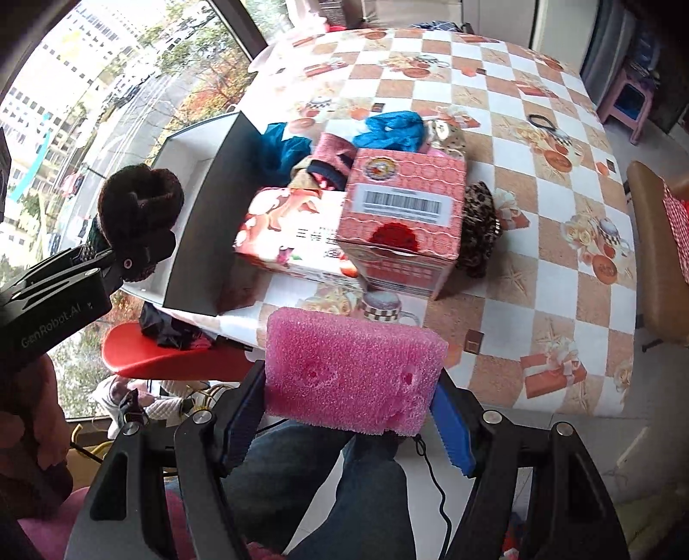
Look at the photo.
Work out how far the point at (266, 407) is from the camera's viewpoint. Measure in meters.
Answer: Estimated at 0.098m.
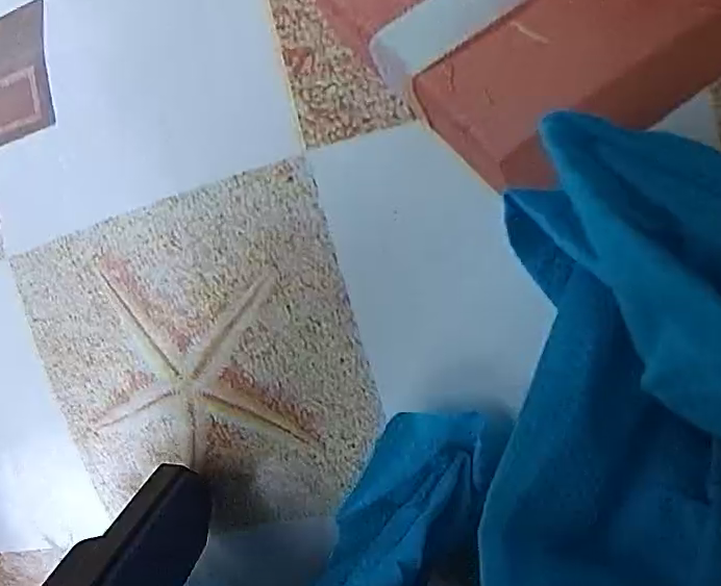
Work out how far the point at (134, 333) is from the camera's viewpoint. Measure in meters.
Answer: Estimated at 0.111m.
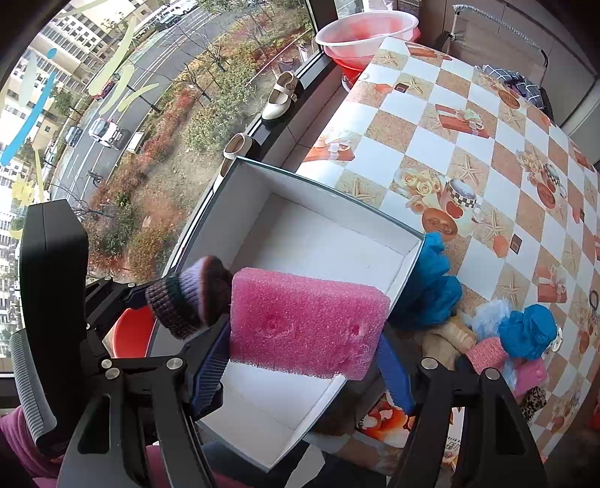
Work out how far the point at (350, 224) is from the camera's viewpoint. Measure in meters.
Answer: Estimated at 0.263m.
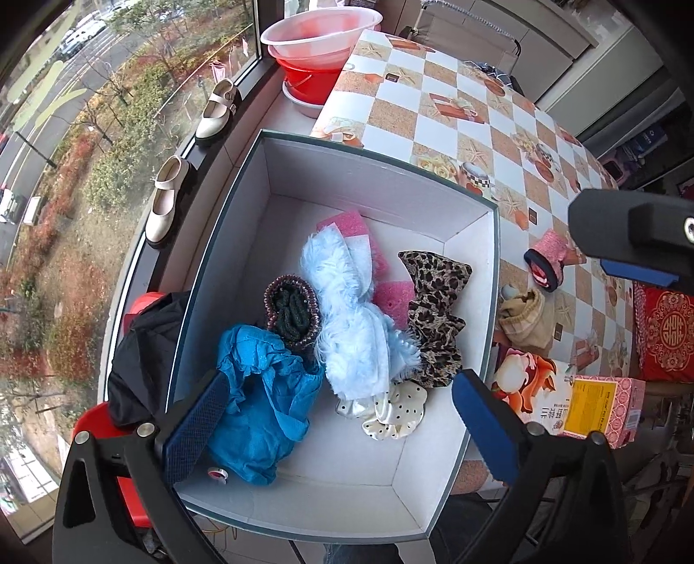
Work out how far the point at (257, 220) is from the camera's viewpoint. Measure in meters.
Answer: Estimated at 0.246m.
